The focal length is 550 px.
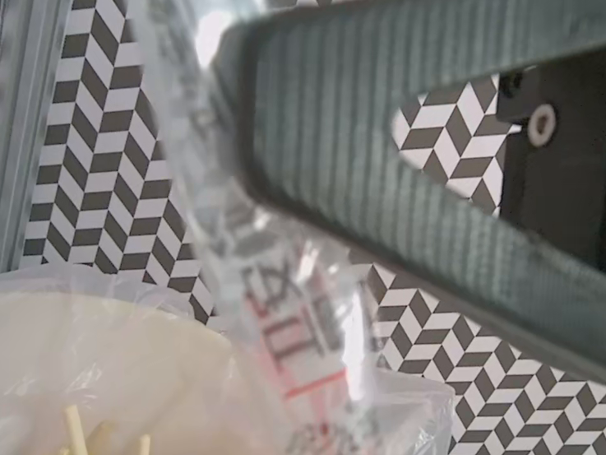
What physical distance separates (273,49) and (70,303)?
0.223 metres

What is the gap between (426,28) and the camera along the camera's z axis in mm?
60

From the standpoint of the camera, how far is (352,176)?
0.198 ft

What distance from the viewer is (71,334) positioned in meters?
0.257

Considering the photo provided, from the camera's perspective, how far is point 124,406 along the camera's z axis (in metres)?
0.267

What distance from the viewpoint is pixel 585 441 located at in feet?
1.695

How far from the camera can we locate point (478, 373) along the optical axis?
51.7 cm

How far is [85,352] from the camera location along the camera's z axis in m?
0.261

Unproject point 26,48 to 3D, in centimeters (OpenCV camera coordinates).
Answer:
(-20.9, -12.6, 47.7)

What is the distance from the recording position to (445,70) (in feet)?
0.197

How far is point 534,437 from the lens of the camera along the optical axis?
0.528 meters

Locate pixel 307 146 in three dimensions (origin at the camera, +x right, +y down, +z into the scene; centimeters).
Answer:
(0.1, -0.8, 6.0)

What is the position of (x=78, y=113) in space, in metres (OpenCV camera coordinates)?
(-0.187, -0.088, 0.515)
